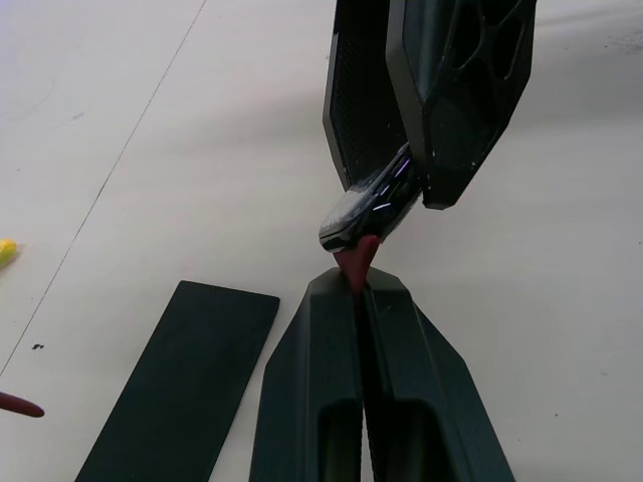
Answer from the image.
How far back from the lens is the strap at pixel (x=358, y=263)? Around 80 mm.
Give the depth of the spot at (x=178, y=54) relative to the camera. Around 356 mm.
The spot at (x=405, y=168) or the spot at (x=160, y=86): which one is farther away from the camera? The spot at (x=160, y=86).
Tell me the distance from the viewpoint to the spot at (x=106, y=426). Around 169 mm.
